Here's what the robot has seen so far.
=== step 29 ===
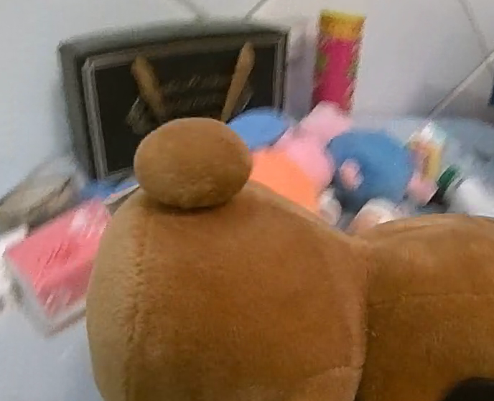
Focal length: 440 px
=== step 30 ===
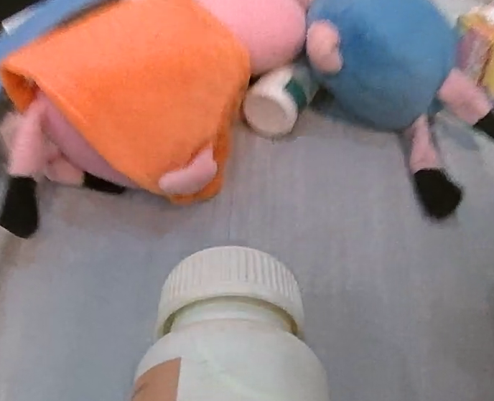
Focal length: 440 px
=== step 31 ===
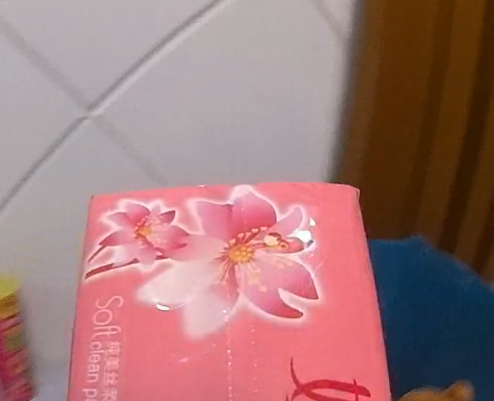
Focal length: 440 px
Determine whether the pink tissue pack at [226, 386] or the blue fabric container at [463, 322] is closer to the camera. the pink tissue pack
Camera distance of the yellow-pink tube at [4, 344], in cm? ~55.5 centimeters
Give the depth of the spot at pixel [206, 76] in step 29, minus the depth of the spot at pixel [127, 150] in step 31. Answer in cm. -15.1 centimeters
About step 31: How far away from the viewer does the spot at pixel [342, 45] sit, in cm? ~77.5 centimeters
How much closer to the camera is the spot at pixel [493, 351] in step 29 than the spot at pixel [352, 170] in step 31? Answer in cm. 66.8 centimeters
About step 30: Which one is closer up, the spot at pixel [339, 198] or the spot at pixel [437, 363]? the spot at pixel [437, 363]
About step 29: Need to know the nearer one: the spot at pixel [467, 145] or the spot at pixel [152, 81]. the spot at pixel [152, 81]
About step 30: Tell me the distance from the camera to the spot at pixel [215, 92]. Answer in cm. ~21.6 centimeters
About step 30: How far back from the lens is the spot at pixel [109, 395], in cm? ~17.0 centimeters
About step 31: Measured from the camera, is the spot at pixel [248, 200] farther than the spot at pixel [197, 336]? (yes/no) yes
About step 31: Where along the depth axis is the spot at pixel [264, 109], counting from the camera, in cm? ~75.5 centimeters
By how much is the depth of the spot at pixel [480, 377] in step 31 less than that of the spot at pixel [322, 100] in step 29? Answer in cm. 16.1 centimeters
